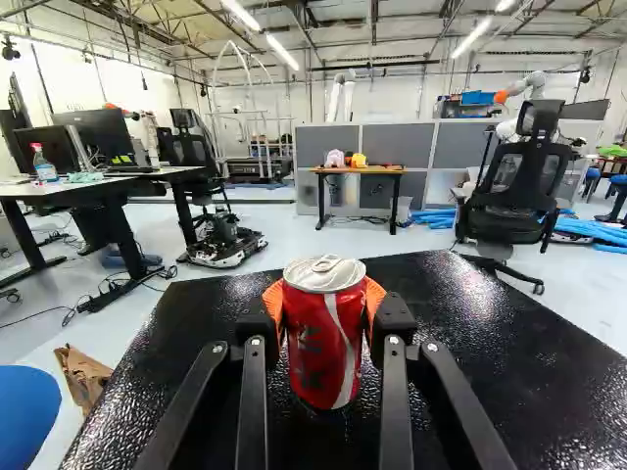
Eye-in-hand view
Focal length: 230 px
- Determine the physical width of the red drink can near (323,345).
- 4.9 cm
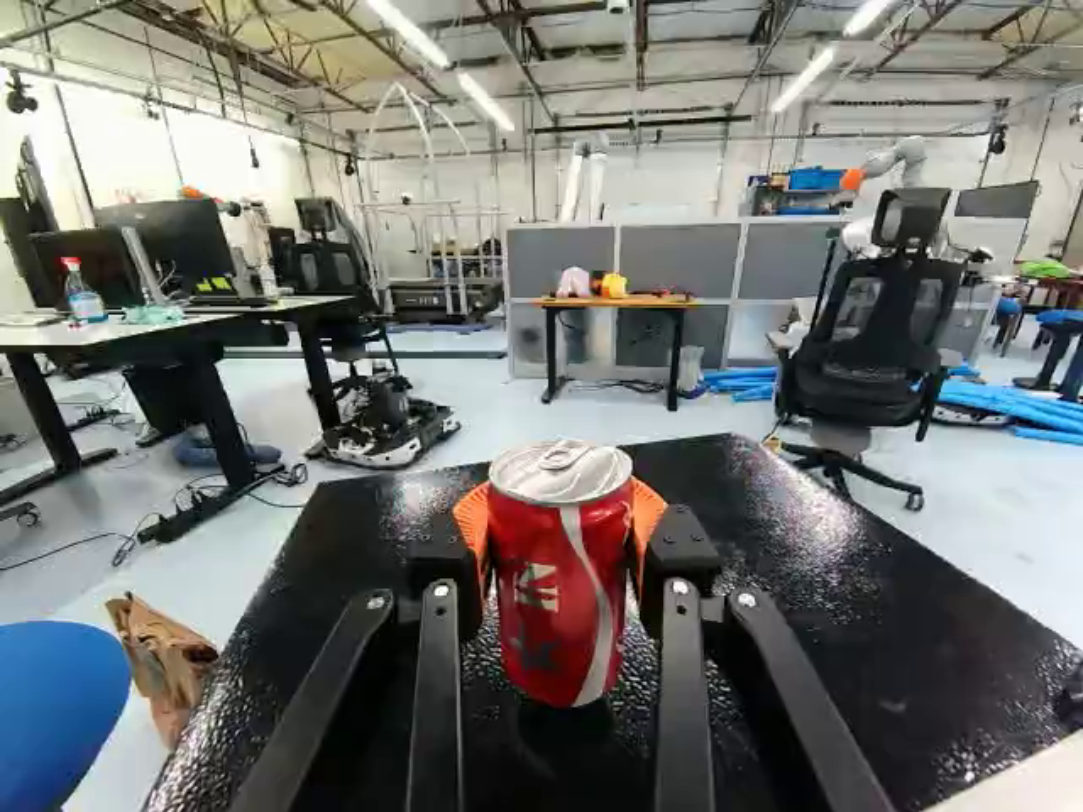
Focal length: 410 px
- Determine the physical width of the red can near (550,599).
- 5.0 cm
